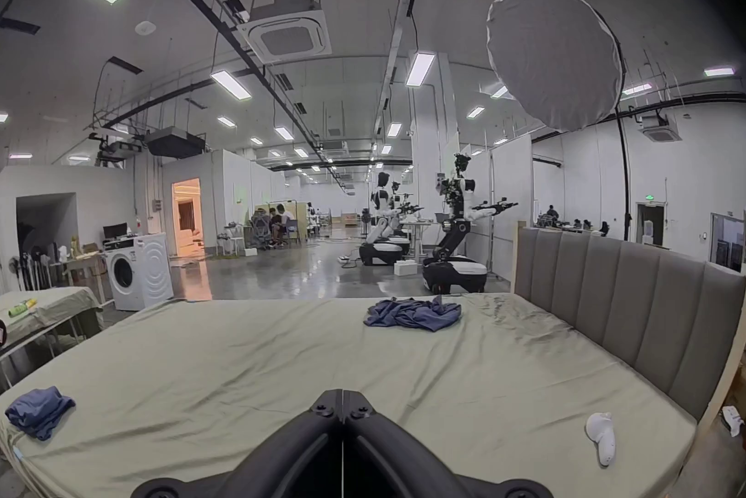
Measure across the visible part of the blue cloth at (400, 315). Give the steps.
Physical size ≈ 35.6 cm
Opposite edges: (366, 317), (461, 312)
Size in pixels = √((461 - 366)² + (317 - 312)²) = 95 px
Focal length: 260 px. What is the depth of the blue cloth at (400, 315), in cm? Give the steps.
Distance from the camera = focal length × physical size / size in pixels = 260 × 35.6 / 95 = 97.4 cm
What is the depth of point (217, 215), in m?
6.679
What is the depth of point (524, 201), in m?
2.285
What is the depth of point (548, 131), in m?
5.544
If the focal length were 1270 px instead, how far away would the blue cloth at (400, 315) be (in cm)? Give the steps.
Distance from the camera = focal length × physical size / size in pixels = 1270 × 35.6 / 95 = 475.9 cm
